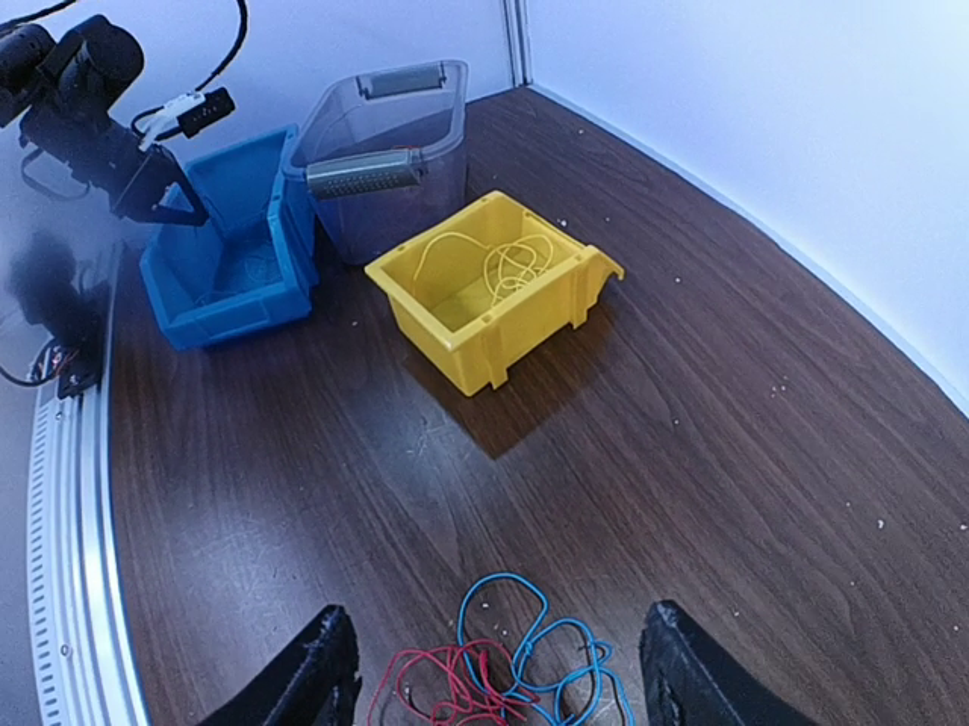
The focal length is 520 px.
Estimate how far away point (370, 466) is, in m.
0.375
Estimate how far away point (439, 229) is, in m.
0.418
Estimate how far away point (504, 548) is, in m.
0.325
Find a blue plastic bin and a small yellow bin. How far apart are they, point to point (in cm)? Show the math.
Blue plastic bin: at (227, 279), depth ≈ 53.8 cm
Small yellow bin: at (439, 279), depth ≈ 44.5 cm
Difference across the image ≈ 26.1 cm
Depth difference = 53.8 - 44.5 = 9.3 cm
Straight-line distance = √(difference across the image² + depth difference²) = √(26.1² + 9.3²) = 27.7 cm
